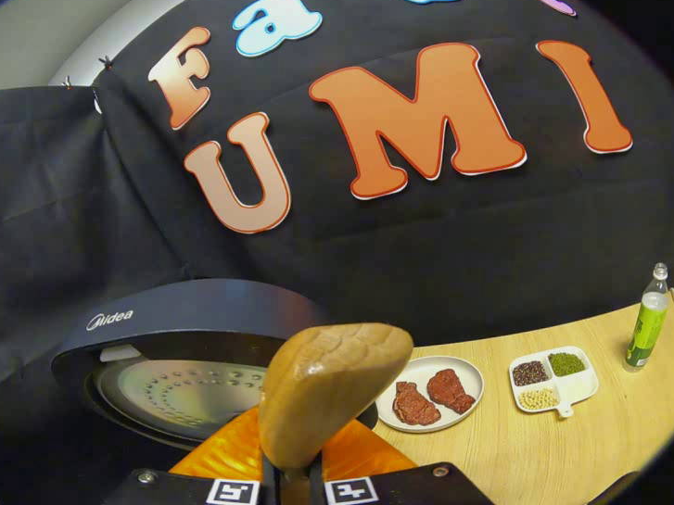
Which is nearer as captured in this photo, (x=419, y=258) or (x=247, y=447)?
(x=247, y=447)

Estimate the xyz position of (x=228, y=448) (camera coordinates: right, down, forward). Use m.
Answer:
(-0.036, 0.082, 0.081)

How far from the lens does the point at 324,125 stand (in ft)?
1.90

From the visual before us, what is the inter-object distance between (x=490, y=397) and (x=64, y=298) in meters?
1.05

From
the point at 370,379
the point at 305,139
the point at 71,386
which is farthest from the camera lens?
the point at 305,139

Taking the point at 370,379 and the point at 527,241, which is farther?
the point at 527,241

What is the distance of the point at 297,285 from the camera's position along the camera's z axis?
76.7 centimetres

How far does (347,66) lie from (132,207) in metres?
0.85

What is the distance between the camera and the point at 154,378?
154mm

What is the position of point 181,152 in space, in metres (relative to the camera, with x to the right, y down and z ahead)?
(-0.426, -0.331, 0.712)

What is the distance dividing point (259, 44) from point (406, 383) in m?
0.92

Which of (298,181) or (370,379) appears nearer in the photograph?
(370,379)

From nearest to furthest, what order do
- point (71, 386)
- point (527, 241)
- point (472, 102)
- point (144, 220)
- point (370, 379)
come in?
1. point (370, 379)
2. point (71, 386)
3. point (472, 102)
4. point (527, 241)
5. point (144, 220)

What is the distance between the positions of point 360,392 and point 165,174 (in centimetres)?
94.0

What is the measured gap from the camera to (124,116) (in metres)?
0.70

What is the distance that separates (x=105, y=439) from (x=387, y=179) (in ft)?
3.34

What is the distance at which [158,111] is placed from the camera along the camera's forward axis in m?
0.67

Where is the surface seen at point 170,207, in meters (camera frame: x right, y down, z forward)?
(-0.510, -0.168, 0.807)

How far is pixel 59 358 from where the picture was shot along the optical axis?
0.328 feet

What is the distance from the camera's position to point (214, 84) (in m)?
0.60

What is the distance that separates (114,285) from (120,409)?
0.74 metres

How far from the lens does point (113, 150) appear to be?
0.77 m

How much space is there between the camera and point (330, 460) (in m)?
0.08
